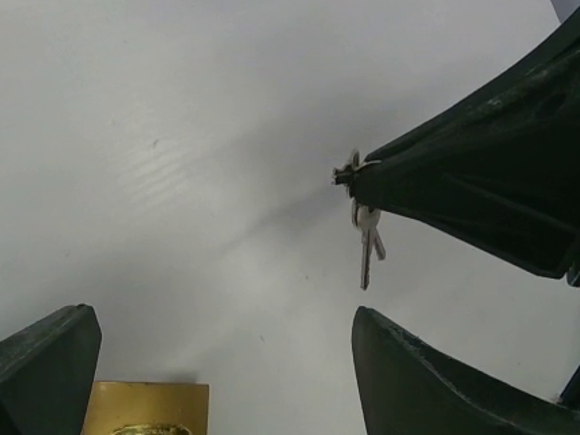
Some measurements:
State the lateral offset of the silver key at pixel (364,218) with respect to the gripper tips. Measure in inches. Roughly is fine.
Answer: 2 right
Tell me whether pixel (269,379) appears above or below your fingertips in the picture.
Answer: below
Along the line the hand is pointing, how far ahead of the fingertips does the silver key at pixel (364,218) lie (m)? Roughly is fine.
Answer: 0.07
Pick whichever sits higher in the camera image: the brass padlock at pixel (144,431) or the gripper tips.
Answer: the gripper tips
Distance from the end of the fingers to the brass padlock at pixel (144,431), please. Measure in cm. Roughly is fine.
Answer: 10
